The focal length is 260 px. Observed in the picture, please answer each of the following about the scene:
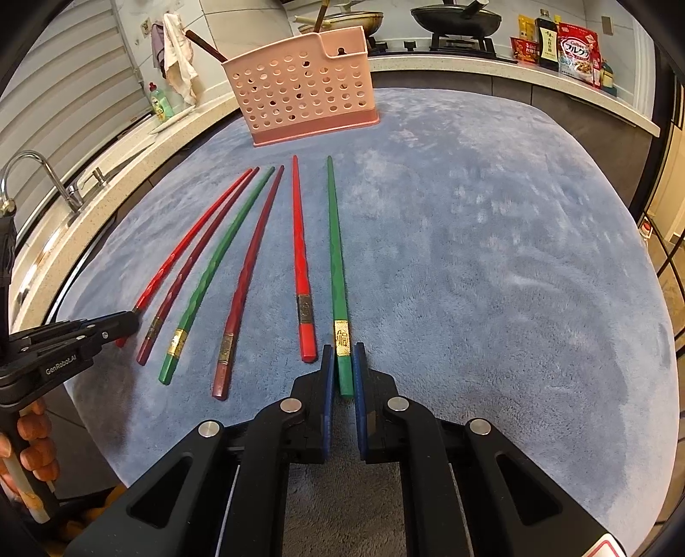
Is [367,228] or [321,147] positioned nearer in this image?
[367,228]

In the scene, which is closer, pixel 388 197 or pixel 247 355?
pixel 247 355

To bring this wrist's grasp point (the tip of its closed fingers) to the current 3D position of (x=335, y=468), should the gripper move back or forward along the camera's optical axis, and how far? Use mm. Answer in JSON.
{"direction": "back", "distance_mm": 30}

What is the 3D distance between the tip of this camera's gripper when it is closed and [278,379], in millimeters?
37

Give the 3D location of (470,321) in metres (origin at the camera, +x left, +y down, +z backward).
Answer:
(-0.066, 0.018, -0.128)

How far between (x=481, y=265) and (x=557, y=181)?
0.159 meters

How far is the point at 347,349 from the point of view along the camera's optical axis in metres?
0.129

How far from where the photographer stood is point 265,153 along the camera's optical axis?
0.311 meters

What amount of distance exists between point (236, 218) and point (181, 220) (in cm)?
9.7

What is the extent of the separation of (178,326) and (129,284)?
12.6cm

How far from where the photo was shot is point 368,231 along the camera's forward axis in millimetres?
181

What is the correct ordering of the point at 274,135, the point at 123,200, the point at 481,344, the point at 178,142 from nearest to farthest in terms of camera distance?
the point at 481,344 → the point at 274,135 → the point at 123,200 → the point at 178,142

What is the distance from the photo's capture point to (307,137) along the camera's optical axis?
31.5 centimetres

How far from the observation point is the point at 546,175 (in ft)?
0.616

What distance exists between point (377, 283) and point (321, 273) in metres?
0.036

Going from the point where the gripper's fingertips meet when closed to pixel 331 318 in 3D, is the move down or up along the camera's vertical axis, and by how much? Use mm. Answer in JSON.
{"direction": "up", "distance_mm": 20}

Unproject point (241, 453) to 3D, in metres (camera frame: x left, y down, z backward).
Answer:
(0.030, 0.048, -0.063)

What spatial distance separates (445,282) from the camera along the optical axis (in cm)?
14.5

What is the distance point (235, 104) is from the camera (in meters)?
0.557

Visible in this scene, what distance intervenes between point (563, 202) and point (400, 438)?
0.233 meters

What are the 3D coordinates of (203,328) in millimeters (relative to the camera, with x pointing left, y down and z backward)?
(94, 27, -159)

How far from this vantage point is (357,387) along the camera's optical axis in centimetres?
9.1

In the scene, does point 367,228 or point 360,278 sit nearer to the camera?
point 360,278

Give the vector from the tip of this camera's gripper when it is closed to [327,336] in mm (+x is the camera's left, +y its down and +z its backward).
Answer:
(10, -11, -12)

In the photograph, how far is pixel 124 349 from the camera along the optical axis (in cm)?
16.3

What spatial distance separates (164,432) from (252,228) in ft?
0.563

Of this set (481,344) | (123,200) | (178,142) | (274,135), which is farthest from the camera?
(178,142)
